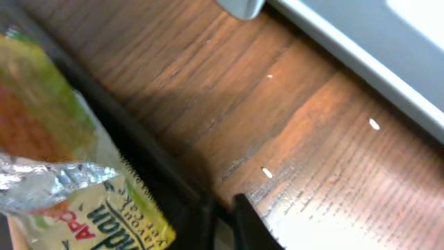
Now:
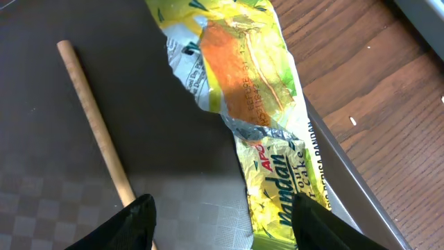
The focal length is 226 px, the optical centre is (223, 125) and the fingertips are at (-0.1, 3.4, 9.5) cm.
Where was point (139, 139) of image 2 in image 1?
out of view
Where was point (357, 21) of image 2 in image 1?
[249, 47]
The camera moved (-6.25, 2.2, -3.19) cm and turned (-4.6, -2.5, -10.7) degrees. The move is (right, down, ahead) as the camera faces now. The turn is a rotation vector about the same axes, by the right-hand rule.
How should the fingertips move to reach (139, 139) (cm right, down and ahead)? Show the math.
Match in image 1: out of view, so can't triangulate
Depth ≈ 14.4 cm
Right of the camera = (x - centre x) · depth / focal length = (139 - 223) · 14.4 / 226 = -5.4 cm
Down from the camera = (y - centre y) · depth / focal length = (139 - 125) · 14.4 / 226 = 0.9 cm
From the fingertips = (right, down, depth) - fingertips = (-5.4, 0.9, 14.4) - (-0.1, 3.4, 9.5) = (-5.3, -2.5, 4.9) cm
Between the fingers? no
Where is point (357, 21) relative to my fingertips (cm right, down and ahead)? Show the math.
Match in image 1: (249, 47)
Lens distortion: small
Corrected for the turn = (249, 47) rotated by (4.6, 2.5, 10.7) degrees = (276, 33)
Parallax in x = 276 - 357 = -81 px
Pixels from centre = 276 - 223 = 53 px
Depth = (focal length · move right - pixels from centre · move ahead) / parallax = (226 · (-6.25) - 53 · (-3.19)) / (-81) = (-1412.5 - (-169.07)) / (-81) = -1243.43 / (-81) = 15.4 cm
Right of the camera = (x - centre x) · depth / focal length = (357 - 223) · 15.4 / 226 = 9.1 cm
Down from the camera = (y - centre y) · depth / focal length = (21 - 125) · 15.4 / 226 = -7.1 cm
From the fingertips = (right, down, depth) - fingertips = (9.1, -7.1, 15.4) - (-0.1, 3.4, 9.5) = (9.2, -10.5, 5.9) cm
Between the fingers? no
